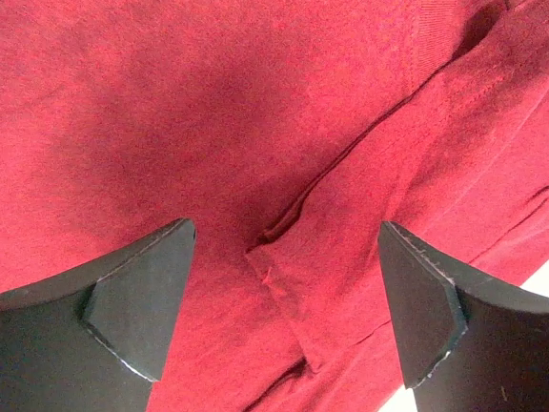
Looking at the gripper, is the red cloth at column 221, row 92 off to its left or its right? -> That's left.
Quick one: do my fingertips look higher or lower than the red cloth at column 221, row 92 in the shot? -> In the shot, the fingertips appear lower than the red cloth at column 221, row 92.
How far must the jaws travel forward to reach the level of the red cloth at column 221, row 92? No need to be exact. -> Close to 0.04 meters.
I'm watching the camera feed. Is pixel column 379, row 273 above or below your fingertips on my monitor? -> Pixel column 379, row 273 appears below the fingertips in the image.
